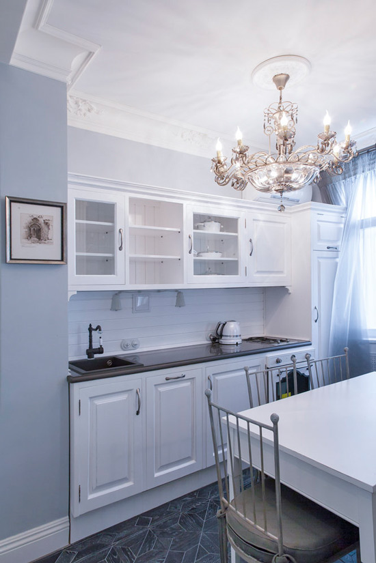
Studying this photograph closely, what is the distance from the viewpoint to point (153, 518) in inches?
92.5

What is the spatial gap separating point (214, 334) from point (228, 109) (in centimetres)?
192

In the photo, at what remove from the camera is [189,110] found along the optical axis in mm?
2912

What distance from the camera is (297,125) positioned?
3.21 meters

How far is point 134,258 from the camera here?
2.88 meters

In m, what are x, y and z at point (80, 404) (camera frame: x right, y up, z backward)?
(-0.62, -0.71, -2.12)

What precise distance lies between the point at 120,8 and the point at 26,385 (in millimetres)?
1999

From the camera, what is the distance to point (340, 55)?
2.22 meters

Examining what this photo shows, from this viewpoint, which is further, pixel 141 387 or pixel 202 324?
pixel 202 324

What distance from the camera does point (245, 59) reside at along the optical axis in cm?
224

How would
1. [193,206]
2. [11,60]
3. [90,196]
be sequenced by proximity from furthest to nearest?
1. [193,206]
2. [90,196]
3. [11,60]

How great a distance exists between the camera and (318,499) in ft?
4.30

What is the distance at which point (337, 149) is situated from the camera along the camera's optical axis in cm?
199

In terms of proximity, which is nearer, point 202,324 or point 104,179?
point 104,179

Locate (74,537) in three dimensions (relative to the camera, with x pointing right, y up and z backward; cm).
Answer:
(-65, -148, -214)

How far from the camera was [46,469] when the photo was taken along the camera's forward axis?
2059 millimetres

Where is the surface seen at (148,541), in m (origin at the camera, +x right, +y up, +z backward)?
(-0.23, -1.50, -2.12)

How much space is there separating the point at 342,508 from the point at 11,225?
1.94m

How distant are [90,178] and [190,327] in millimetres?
1558

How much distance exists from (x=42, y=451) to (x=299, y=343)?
2244mm

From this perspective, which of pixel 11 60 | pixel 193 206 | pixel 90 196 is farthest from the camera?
pixel 193 206

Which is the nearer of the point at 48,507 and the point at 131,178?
the point at 48,507

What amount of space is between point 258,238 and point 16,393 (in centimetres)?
235
